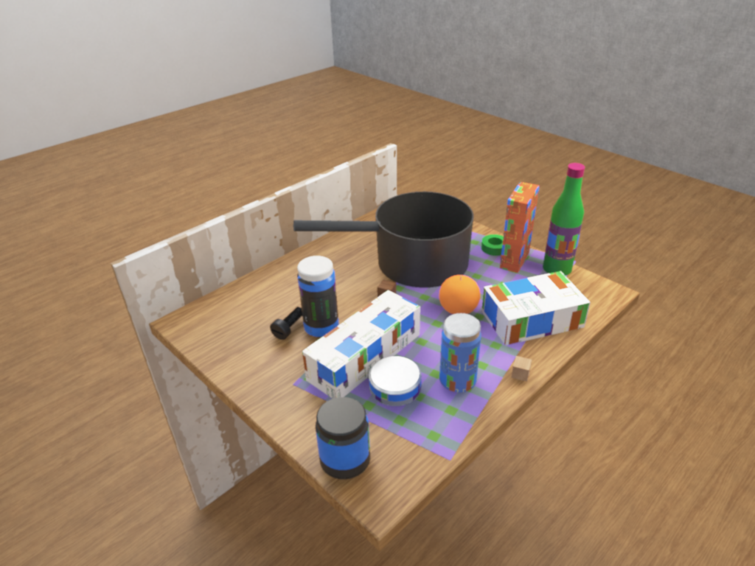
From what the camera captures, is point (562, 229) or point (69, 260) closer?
point (562, 229)

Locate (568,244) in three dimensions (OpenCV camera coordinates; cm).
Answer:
(37.7, -7.7, 116.3)

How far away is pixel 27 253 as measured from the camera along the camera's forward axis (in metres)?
2.567

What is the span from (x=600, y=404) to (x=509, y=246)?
0.851m

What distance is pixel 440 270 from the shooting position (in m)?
1.167

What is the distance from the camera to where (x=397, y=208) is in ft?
4.208

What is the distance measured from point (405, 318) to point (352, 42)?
154.03 inches

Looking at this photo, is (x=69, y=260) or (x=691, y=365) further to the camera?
(x=69, y=260)

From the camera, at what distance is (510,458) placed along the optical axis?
5.391 feet

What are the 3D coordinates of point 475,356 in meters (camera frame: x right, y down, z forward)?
(0.152, 0.114, 0.914)

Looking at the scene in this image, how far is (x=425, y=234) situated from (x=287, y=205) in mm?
318

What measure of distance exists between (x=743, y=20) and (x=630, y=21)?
1.665ft

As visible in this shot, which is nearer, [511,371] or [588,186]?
[511,371]

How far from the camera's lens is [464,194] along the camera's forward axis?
2907mm

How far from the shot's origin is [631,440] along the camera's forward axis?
1683mm

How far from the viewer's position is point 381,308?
3.384 feet

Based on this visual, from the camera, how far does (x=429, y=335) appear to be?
1.072 m
